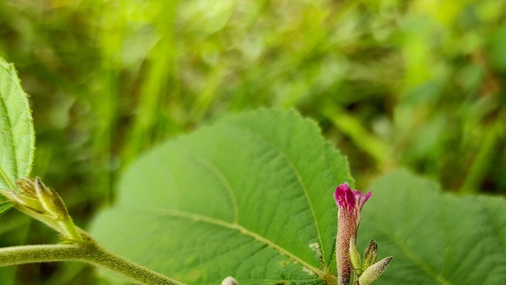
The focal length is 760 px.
distance the green flower bud cluster at (367,274) to the leaf underside at (232,205): 48 millimeters
